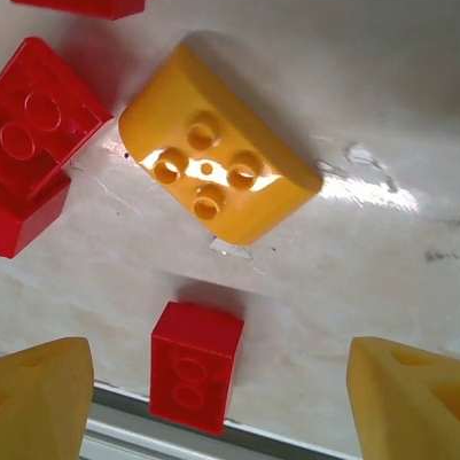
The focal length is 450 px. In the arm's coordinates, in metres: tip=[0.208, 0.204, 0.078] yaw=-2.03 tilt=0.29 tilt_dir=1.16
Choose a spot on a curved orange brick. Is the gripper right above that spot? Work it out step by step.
Curved orange brick: at (217, 163)
Where the gripper would land: (269, 226)
Offset right in the picture: about -0.016 m
Offset up in the picture: about 0.021 m
Picture right, in the arm's axes = (cos(yaw), sin(yaw)) = (cos(-2.03), sin(-2.03)) = (-0.443, -0.896)
Picture up, in the arm's axes = (-sin(yaw), cos(yaw)) = (0.896, -0.443)
Move = offset right * picture right + offset up * picture up = -0.016 * (-0.443, -0.896) + 0.021 * (0.896, -0.443) = (0.026, 0.005) m
Goal = tip + move = (0.208, 0.204) + (0.026, 0.005) = (0.234, 0.209) m
Distance to move = sqrt(0.026^2 + 0.005^2) = 0.026 m
Lined up (within 0.02 m)? 0.026 >= 0.02, so no
